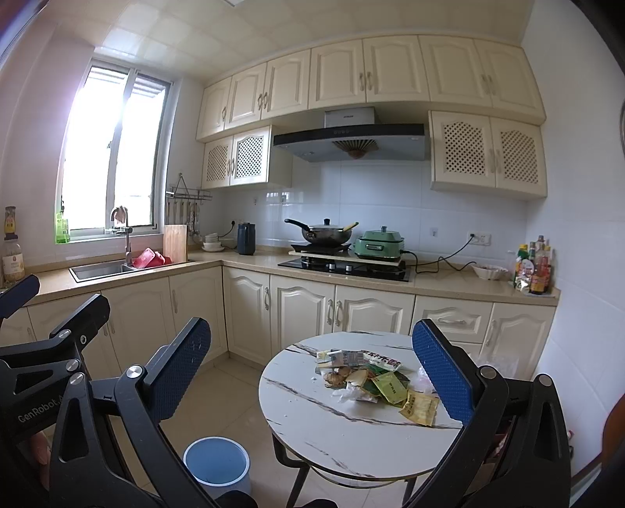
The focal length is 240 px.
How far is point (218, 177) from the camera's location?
1.852 meters

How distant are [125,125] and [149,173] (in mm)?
482

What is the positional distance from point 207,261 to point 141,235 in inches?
26.72

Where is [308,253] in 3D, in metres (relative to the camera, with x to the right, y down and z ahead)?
(-0.005, 0.007, 1.375)

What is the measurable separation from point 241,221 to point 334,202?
3.042 ft

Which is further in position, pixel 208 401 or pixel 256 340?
pixel 256 340

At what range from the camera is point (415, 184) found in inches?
58.31

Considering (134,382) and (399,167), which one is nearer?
(134,382)

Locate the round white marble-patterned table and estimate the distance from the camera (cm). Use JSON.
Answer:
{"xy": [352, 430], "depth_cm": 35.1}

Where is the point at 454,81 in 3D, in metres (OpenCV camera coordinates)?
(0.800, -0.946, 0.902)

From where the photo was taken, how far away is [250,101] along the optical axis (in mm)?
1507

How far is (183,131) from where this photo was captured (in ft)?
5.455

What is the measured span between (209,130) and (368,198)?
141.1cm

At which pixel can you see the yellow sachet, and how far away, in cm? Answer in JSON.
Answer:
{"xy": [421, 408], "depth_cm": 38.2}

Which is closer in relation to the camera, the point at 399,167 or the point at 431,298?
the point at 431,298

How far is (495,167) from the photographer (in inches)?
38.41

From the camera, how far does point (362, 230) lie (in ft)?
5.498

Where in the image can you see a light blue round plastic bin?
(217, 463)

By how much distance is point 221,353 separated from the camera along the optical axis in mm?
1564

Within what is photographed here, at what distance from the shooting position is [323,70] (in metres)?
1.224
